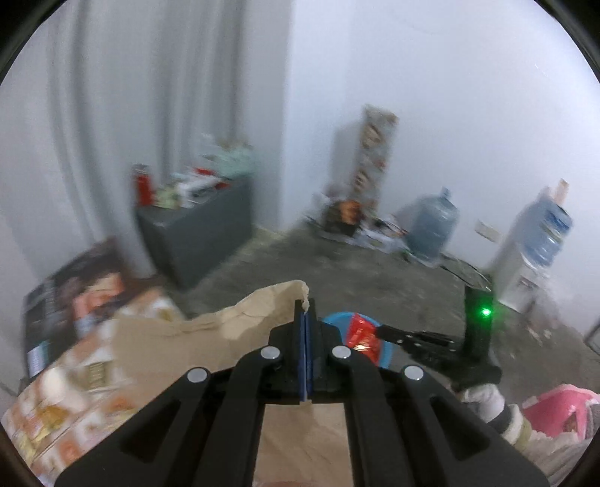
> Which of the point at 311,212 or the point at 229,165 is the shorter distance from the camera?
The point at 229,165.
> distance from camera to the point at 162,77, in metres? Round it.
0.68 m.
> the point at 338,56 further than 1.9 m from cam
Nope.
